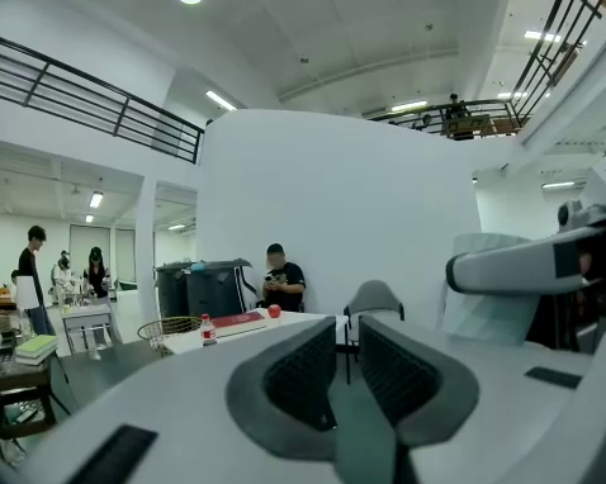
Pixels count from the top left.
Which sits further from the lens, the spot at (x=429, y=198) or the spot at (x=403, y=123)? the spot at (x=403, y=123)
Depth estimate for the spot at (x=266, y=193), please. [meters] 2.43 metres
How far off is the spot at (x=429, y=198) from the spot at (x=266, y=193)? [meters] 1.90 metres
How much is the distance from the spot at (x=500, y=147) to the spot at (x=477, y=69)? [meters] 2.53 metres
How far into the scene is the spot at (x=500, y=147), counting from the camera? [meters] 2.10 metres
